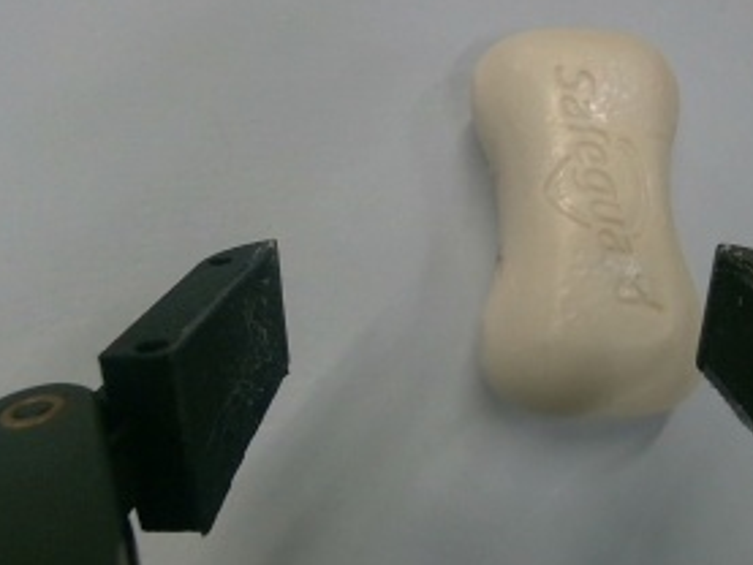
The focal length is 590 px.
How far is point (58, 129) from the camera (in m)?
0.150
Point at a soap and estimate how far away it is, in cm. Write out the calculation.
Pixel: (583, 224)
Endpoints: (580, 30), (592, 413)
Span in the image = √((592 − 580)² + (413 − 30)²) = 383 px
Real span ≈ 8.9 cm
Depth = focal length × real span / span in the image = 590 × 8.9 / 383 = 13.7 cm
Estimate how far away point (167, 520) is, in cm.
7.5
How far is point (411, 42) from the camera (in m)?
0.166
